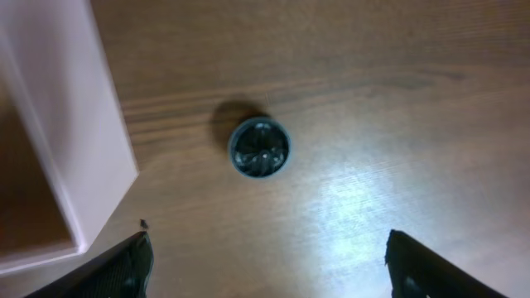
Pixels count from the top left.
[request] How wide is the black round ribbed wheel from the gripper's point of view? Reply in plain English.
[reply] Just about 1.9 inches.
